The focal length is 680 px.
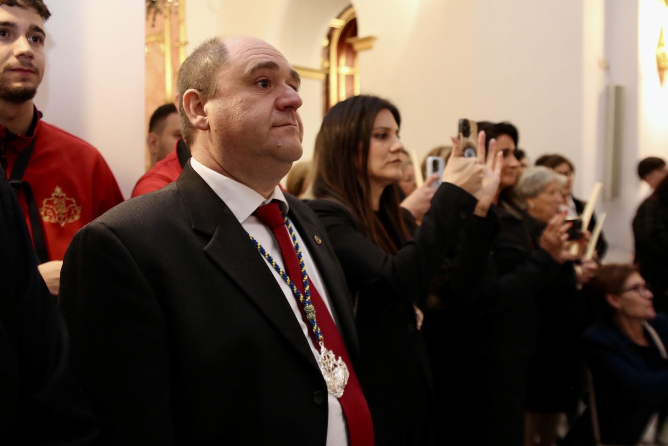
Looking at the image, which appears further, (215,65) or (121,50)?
(121,50)

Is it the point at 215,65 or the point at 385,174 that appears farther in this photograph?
the point at 385,174

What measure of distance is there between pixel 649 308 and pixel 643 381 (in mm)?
352

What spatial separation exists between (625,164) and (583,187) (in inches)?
25.3

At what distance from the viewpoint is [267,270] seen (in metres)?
1.43

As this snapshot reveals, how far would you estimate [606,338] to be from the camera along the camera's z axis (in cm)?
277

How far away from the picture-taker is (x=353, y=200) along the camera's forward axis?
90.4 inches

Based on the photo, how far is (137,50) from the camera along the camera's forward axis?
2.47 meters

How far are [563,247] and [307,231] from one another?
1595 mm

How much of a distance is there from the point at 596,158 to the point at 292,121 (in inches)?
207

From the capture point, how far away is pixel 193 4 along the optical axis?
8689 mm

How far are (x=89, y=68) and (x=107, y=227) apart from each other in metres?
1.25

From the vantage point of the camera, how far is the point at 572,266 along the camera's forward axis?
3414mm

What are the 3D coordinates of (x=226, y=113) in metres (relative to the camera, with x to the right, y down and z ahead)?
(-0.23, -0.24, 1.49)

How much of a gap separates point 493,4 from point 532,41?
22.4 inches

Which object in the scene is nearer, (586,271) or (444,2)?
(586,271)

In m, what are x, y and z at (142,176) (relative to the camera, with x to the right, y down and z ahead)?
(-0.68, -0.17, 2.45)

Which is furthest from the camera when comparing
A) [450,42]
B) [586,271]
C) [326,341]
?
[450,42]

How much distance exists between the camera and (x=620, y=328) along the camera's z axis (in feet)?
9.42

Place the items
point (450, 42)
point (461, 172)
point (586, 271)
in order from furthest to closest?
point (450, 42)
point (586, 271)
point (461, 172)

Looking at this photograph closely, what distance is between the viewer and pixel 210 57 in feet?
5.09

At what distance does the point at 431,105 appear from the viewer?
739 centimetres

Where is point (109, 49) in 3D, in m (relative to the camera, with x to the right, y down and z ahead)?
(-0.78, -0.60, 2.39)
